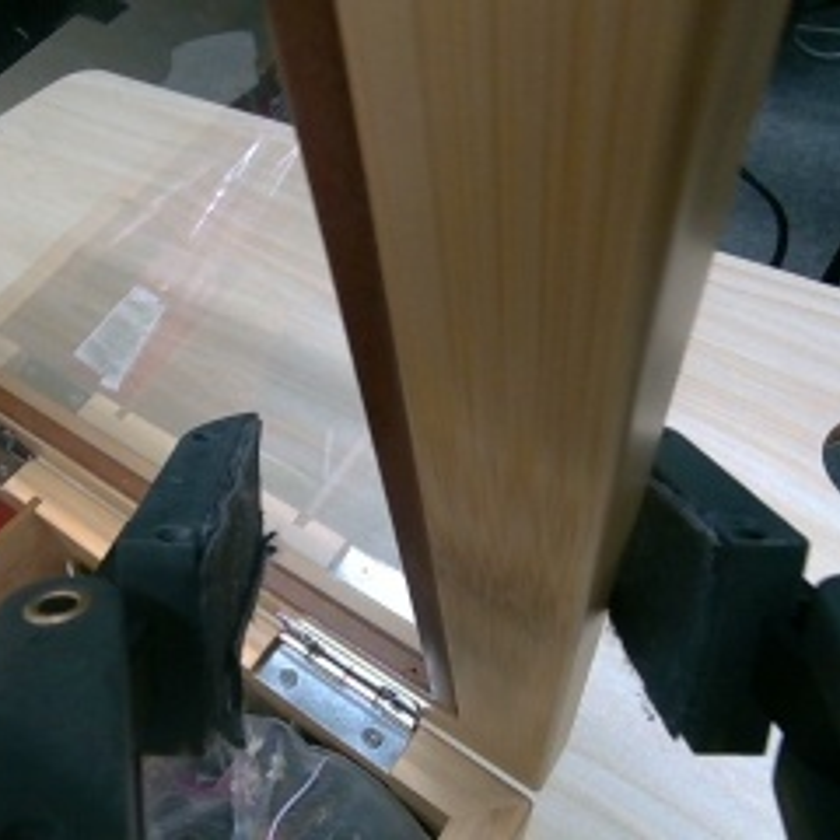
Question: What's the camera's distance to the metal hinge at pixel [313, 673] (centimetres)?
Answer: about 17.3 centimetres

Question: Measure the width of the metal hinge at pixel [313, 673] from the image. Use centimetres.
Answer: about 1.7 centimetres

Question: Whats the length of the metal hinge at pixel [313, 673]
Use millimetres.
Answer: about 37 millimetres

